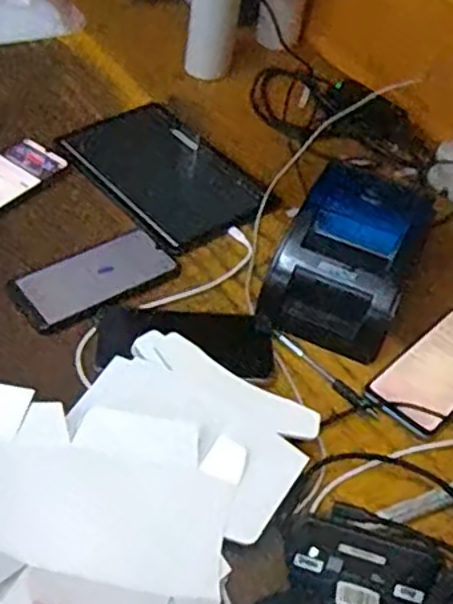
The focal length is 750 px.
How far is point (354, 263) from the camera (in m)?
0.68
